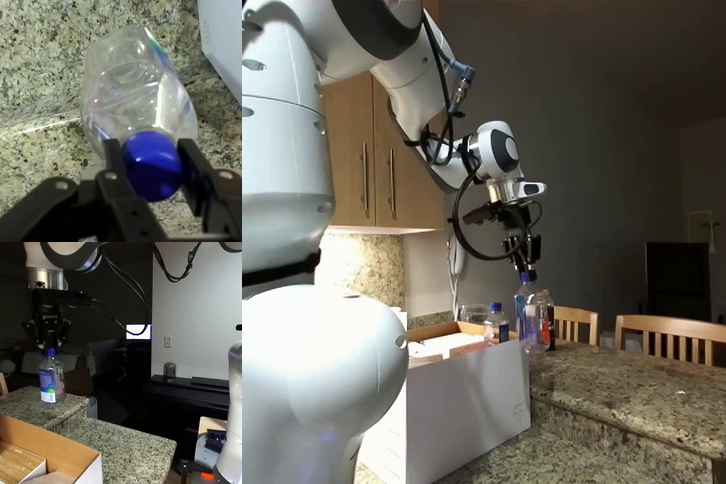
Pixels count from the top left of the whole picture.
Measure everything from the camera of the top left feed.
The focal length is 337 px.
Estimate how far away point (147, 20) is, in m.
0.551
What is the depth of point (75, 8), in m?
0.544
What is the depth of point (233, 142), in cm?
53.8
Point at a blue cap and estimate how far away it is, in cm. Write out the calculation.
Pixel: (153, 171)
Edges: (139, 132), (166, 199)
Size in pixels = sqrt((166 - 139)^2 + (199 - 132)^2) = 72 px
Real size ≈ 3.4 cm
Depth = focal length * real size / size in pixels = 337 * 3.4 / 72 = 15.9 cm
